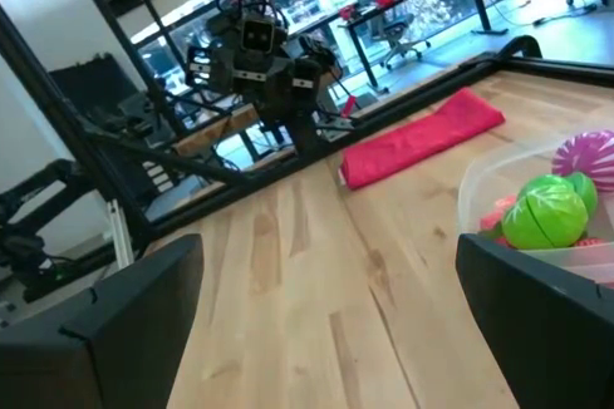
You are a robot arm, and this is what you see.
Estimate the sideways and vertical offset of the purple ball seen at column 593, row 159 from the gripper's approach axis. Move 8.5 inches to the right and 1.5 inches down.
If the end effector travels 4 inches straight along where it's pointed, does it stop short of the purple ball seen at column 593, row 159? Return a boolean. True
